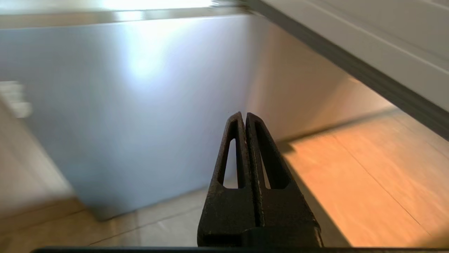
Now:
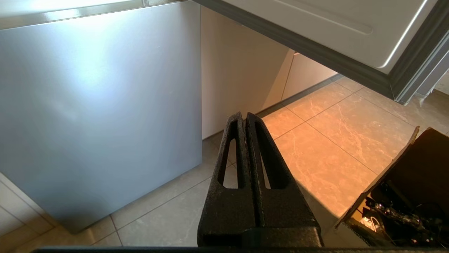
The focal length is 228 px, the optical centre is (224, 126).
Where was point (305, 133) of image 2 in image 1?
[347, 167]
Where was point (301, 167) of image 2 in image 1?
[337, 204]
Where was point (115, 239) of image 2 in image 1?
[134, 236]
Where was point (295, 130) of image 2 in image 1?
[337, 161]
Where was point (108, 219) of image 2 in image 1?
[132, 214]
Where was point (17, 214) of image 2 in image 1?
[53, 194]
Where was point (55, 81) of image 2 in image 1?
[111, 79]
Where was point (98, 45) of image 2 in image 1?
[158, 49]
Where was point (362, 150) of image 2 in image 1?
[413, 200]
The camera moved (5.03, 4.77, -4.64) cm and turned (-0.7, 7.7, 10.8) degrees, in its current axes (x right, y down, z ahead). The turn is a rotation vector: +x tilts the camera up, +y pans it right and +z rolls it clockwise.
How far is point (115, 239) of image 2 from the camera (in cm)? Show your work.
Same point in image 1: (134, 236)
Lens distortion: small
Without the rotation = (134, 236) rotated by (0.7, -7.7, -10.8) degrees = (121, 258)
Disparity in y = 258 - 239 = 19 px
Pixels from centre = 258 - 126 = 132 px
Depth = (focal length × move down - pixels from centre × move ahead) / disparity = (228 × 4.77 - 132 × (-4.64)) / 19 = (1087.56 - (-612.48)) / 19 = 1700.04 / 19 = 89.5 cm
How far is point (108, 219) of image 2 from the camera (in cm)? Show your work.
Same point in image 1: (132, 214)
Lens distortion: small
Without the rotation = (132, 214) rotated by (0.7, -7.7, -10.8) degrees = (114, 236)
Disparity in y = 236 - 219 = 17 px
Pixels from centre = 236 - 126 = 110 px
Depth = (focal length × move down - pixels from centre × move ahead) / disparity = (228 × 4.77 - 110 × (-4.64)) / 17 = (1087.56 - (-510.4)) / 17 = 1597.96 / 17 = 94.0 cm
